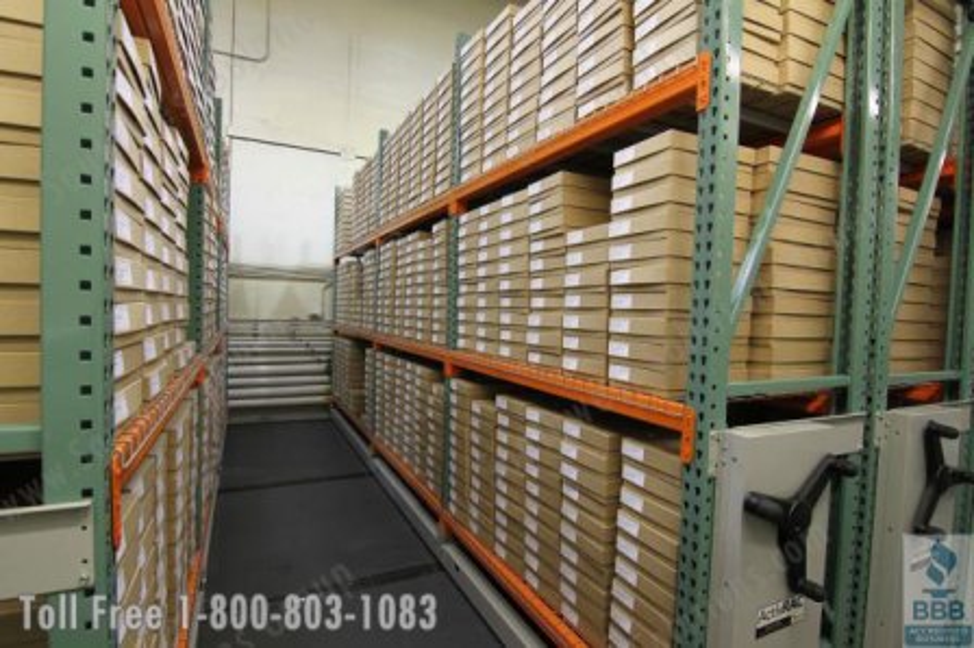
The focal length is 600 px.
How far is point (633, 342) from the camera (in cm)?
145.8
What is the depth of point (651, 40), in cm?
142.8
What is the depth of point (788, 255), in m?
1.419
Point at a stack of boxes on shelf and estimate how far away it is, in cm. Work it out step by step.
Position in the image: (148, 235)
Edges: (122, 22), (135, 414)
Apparent size = sqrt((135 - 122)^2 + (414 - 22)^2) = 392 px
Real size ≈ 78.0 cm
Depth = focal length * real size / apparent size = 600 * 78.0 / 392 = 119.4 cm
